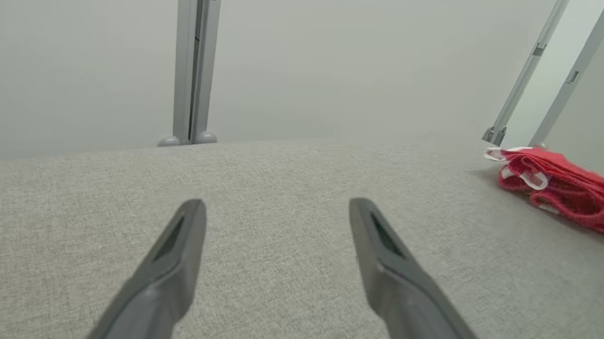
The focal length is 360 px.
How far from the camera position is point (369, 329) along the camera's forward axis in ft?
0.608

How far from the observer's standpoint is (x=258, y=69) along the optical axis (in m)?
0.659

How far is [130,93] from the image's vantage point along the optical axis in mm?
542

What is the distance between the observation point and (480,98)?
3.485ft

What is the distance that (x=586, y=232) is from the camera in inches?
13.53

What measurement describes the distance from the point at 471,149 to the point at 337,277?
0.370 m

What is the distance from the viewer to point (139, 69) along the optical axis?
1.748 feet

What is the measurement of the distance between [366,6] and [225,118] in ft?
1.165

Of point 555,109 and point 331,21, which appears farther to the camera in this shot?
point 555,109

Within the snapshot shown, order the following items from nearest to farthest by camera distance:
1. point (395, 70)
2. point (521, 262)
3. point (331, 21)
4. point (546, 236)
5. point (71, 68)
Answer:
point (521, 262), point (546, 236), point (71, 68), point (331, 21), point (395, 70)

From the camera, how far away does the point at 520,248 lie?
287 mm

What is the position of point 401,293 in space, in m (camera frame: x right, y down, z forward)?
(0.020, 0.025, 0.073)

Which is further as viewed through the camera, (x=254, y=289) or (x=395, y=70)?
(x=395, y=70)

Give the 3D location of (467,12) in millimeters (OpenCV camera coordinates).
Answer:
(392, -374, 861)

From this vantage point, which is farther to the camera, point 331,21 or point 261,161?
point 331,21

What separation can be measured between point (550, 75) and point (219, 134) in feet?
3.092

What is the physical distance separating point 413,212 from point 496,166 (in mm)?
216

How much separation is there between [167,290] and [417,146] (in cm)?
43.7

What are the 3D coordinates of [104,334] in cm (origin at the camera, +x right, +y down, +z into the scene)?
(-3.4, 2.8, 6.1)

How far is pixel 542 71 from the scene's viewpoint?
3.432 feet

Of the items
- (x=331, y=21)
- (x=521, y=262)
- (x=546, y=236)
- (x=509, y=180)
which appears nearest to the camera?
(x=521, y=262)

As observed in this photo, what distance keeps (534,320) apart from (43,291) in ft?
0.875

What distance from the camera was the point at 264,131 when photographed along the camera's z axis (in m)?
0.743
